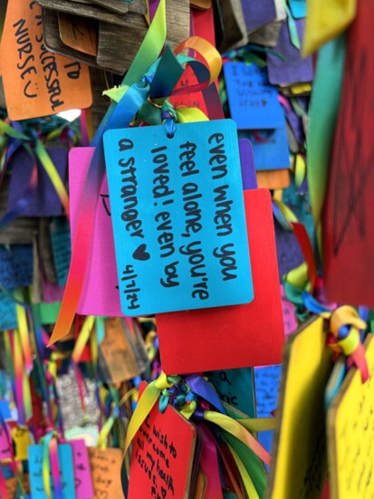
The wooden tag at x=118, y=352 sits 82 centimeters from the camera.
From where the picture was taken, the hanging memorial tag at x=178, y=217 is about 42 centimeters away.
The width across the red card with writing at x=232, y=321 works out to 7 centimeters.
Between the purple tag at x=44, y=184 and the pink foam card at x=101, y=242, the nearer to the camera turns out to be the pink foam card.
